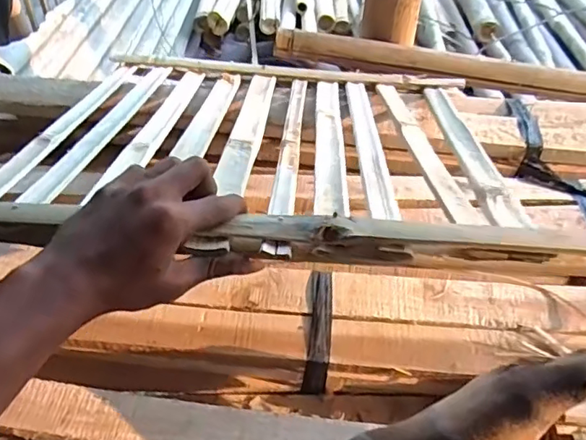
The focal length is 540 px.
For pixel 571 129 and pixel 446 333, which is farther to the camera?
pixel 571 129

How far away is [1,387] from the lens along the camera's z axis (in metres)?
0.293

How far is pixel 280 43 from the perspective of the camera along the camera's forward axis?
792 millimetres

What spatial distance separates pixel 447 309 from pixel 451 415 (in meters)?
0.143

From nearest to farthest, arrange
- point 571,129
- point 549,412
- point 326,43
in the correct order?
point 549,412 < point 571,129 < point 326,43

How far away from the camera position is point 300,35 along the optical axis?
793 mm

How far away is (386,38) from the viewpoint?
2.697 feet

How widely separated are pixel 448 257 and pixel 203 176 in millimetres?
176

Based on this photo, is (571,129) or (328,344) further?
(571,129)

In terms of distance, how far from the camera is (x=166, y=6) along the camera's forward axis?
5.658 feet

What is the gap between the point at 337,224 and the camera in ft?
1.227

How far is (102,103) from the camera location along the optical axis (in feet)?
2.057

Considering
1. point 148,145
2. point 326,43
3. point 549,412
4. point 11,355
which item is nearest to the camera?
point 11,355

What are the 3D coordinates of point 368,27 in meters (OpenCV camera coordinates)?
(0.114, -0.290, 0.826)

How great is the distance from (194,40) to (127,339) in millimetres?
1607

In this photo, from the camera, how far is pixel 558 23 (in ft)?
7.208

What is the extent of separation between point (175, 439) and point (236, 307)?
141mm

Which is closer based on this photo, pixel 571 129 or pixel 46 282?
pixel 46 282

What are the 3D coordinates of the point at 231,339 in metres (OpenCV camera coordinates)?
(-0.063, 0.121, 0.546)

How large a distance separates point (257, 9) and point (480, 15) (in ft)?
2.574

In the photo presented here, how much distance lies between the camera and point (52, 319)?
0.310m

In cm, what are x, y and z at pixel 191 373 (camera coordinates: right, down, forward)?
(-10.9, 16.3, 57.0)

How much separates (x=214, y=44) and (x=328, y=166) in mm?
1652
